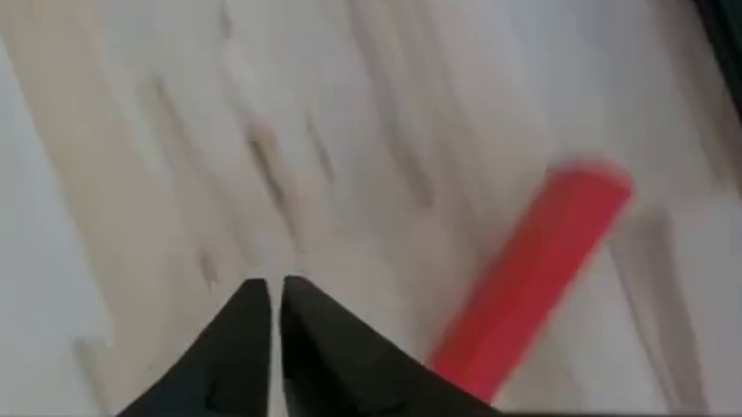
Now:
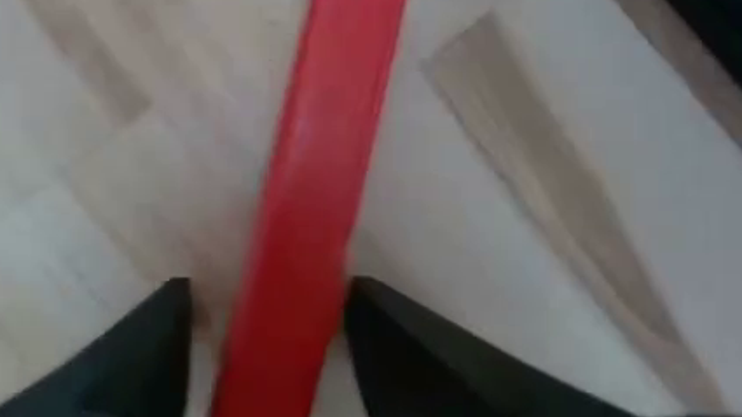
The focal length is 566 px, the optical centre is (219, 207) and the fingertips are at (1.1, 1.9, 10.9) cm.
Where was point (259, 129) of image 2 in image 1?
[495, 235]
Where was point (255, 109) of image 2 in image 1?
[495, 215]
